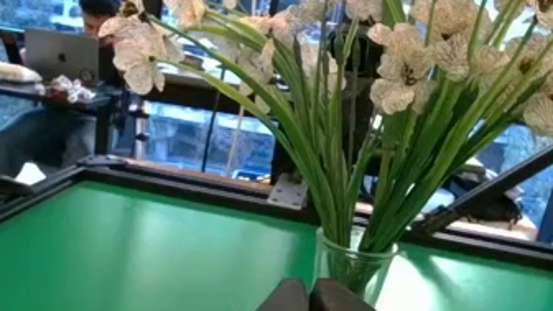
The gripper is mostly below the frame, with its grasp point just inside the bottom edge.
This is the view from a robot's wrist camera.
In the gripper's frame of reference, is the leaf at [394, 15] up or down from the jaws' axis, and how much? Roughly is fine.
5 centimetres up

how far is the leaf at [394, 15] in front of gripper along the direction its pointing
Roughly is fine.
17 centimetres

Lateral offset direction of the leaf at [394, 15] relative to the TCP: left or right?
right

